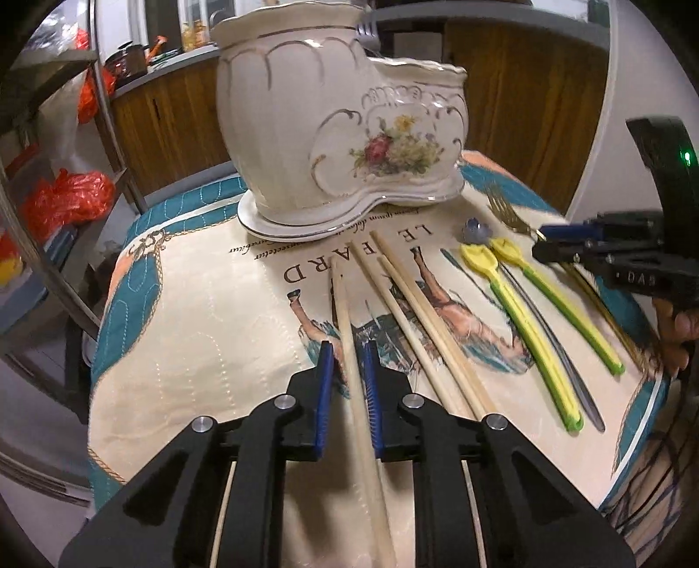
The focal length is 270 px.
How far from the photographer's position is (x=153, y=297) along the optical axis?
0.507ft

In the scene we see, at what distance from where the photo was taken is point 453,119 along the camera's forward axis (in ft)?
0.456

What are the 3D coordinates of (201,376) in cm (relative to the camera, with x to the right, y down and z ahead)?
(-7.5, 4.7, 12.0)

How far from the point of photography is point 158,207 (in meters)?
0.205

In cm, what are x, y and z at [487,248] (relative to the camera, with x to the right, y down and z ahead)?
(10.0, -2.7, 17.1)

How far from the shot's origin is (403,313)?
0.144 metres

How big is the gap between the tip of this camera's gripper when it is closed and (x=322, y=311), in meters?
0.030

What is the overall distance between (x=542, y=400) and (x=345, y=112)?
0.579 ft

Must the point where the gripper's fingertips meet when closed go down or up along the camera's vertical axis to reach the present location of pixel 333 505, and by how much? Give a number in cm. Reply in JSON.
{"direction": "down", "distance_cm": 5.4}

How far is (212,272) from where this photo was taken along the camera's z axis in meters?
0.169

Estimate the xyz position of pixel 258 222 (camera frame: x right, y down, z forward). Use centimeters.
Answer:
(-5.8, -4.2, 16.8)

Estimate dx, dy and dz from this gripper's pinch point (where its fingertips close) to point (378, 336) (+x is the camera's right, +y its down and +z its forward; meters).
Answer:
(0.017, -0.009, 0.005)

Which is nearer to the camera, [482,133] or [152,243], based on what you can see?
[152,243]

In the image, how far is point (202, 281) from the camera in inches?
6.45

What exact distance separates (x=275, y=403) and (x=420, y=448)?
46mm

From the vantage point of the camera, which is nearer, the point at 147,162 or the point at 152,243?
the point at 152,243

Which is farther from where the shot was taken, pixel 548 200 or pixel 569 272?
pixel 548 200

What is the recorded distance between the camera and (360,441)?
10.1 centimetres

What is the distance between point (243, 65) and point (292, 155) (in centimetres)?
5.6

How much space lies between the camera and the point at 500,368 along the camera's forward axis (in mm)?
118

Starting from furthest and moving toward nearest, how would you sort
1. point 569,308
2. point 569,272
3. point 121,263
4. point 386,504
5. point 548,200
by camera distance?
point 548,200, point 121,263, point 569,272, point 569,308, point 386,504

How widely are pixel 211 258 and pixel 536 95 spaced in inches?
22.41

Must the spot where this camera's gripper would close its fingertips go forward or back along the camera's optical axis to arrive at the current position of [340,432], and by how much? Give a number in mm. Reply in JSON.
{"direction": "back", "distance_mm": 26}

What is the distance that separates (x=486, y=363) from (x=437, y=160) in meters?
0.131

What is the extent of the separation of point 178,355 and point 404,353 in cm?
12.3

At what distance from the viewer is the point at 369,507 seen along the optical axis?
0.081 m

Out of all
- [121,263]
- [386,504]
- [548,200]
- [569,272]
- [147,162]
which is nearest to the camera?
[386,504]
